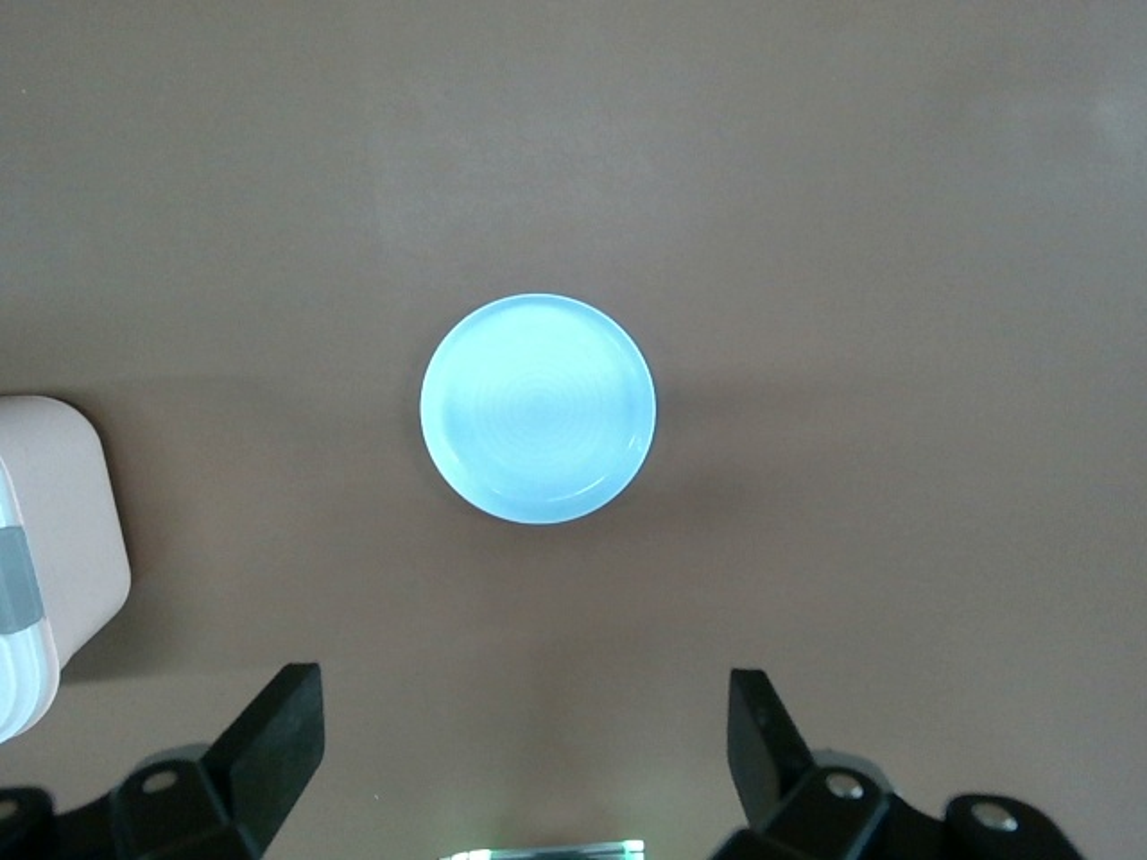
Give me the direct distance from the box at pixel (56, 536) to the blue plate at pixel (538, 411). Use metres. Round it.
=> Just about 0.35 metres.
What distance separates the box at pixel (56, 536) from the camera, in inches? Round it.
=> I'd estimate 18 inches.
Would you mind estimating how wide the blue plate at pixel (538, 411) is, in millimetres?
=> The blue plate at pixel (538, 411): about 186 millimetres.
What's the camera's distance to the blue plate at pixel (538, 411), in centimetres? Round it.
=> Around 56 centimetres.
